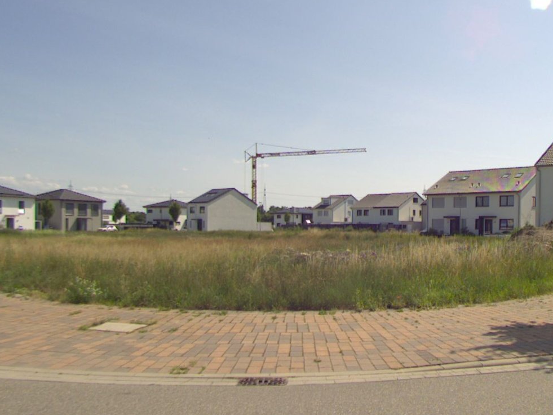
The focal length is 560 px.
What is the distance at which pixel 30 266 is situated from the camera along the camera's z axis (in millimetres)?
14272

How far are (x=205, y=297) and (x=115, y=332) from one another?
2077 millimetres

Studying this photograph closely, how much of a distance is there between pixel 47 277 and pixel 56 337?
5.50m

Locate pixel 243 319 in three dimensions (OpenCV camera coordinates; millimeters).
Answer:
(-502, 1734, 9092)

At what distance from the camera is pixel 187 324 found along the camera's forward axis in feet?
28.9

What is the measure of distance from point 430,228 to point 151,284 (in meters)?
67.1

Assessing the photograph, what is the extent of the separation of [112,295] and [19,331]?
8.36 feet

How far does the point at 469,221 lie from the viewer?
71006mm

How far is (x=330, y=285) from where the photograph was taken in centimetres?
1029

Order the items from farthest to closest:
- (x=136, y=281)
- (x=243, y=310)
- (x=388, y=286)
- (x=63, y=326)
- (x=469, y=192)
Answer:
(x=469, y=192)
(x=136, y=281)
(x=388, y=286)
(x=243, y=310)
(x=63, y=326)

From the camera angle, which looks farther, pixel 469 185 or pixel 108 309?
pixel 469 185

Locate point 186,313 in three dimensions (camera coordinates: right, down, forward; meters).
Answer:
(-1.48, 1.73, 9.62)

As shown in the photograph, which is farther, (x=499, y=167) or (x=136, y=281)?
(x=499, y=167)

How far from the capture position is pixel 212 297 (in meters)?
10.3

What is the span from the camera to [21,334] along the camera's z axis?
8.43 metres

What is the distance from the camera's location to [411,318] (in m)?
8.80

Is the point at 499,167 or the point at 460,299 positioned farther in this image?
the point at 499,167

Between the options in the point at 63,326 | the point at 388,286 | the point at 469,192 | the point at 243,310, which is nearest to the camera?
the point at 63,326

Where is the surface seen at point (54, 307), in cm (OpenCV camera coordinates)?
(-392, 174, 1056)

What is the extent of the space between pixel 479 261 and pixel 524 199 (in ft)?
191

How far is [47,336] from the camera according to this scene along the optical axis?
8268 millimetres

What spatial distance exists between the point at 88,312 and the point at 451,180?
7201cm

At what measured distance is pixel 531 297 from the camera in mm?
10926
